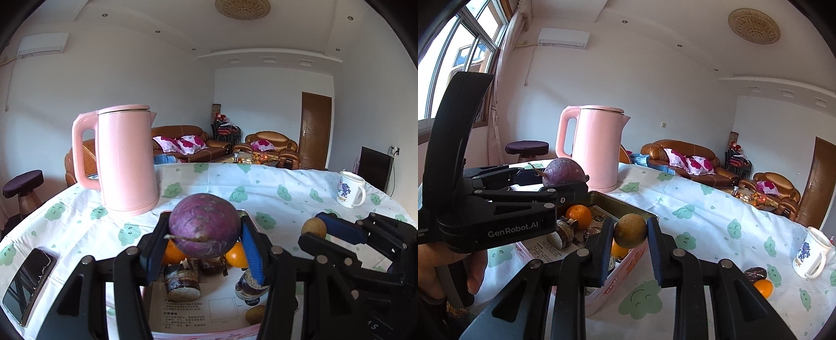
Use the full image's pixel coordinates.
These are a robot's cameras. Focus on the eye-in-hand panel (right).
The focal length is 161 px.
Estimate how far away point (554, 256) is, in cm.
19.3
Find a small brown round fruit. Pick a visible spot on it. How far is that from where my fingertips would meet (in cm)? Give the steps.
Where the fingertips would meet: at (630, 224), depth ~ 12.9 cm
Small brown round fruit: at (630, 230), depth ~ 11.0 cm
Ahead = object depth - fingertip depth = 11.0 - 12.9 = -1.9 cm
Right of the fingertips ~ 0.0 cm
Down from the fingertips ~ -0.1 cm
Total distance = sqrt(ahead**2 + right**2 + down**2) = sqrt((-1.9)**2 + 0.0**2 + (-0.1)**2) = 1.9 cm
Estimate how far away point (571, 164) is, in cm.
15.8
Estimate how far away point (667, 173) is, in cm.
49.5
